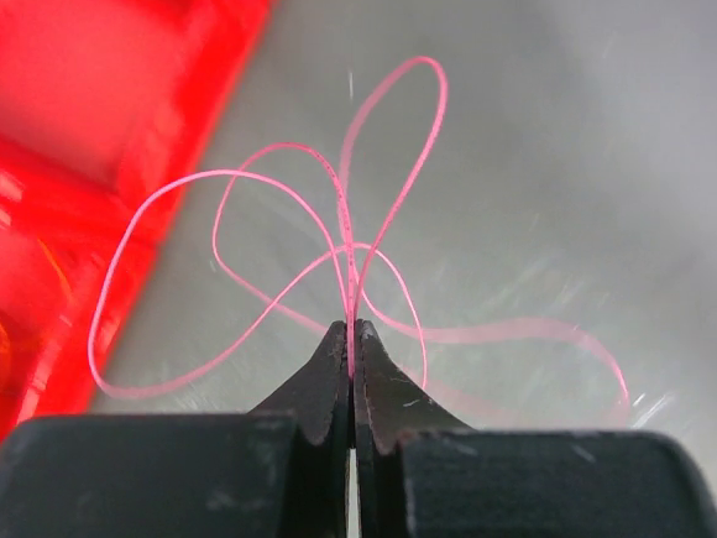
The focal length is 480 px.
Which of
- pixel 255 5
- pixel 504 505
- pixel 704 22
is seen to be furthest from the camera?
pixel 704 22

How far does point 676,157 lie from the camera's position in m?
0.270

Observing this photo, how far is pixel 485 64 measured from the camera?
25.6cm

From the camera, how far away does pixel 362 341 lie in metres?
0.121

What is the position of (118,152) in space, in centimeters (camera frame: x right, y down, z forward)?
(-12.1, -5.9, 24.0)

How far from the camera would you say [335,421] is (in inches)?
2.97

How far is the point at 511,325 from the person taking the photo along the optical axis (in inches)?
10.65

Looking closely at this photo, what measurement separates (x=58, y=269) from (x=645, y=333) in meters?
0.323

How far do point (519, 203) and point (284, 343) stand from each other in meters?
0.149

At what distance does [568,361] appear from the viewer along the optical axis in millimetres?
275

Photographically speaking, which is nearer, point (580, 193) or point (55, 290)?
point (55, 290)

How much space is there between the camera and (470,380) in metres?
0.271

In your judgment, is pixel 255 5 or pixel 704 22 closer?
pixel 255 5

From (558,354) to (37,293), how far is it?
282mm

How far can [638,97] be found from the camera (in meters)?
0.265

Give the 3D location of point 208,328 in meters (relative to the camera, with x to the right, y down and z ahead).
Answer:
(-0.080, 0.032, 0.256)

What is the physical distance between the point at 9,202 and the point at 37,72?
10.6cm

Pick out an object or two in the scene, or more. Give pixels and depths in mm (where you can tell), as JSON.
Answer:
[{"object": "thin pink cable", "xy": [344, 210]}, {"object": "red bin", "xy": [72, 123], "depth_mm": 237}]
